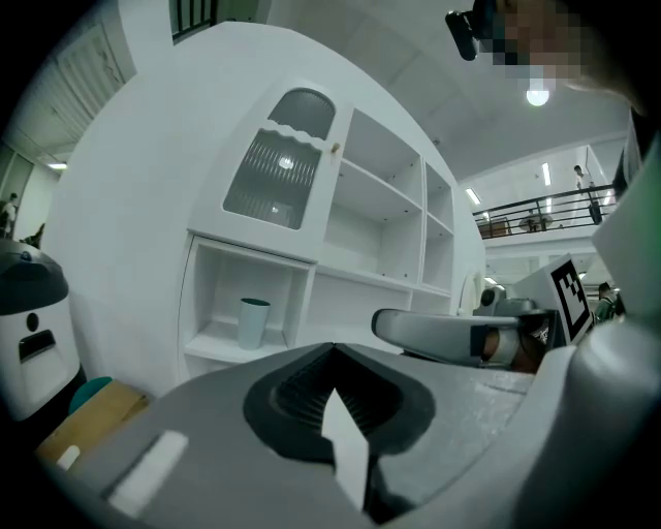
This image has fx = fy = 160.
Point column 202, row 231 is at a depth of 0.26 m.
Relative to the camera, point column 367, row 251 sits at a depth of 0.72 m.
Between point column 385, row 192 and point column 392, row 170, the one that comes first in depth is point column 385, row 192.
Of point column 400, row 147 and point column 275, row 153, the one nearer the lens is point column 275, row 153.
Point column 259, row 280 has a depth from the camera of 0.52 m.
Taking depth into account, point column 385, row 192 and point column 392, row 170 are 0.36 m apart.
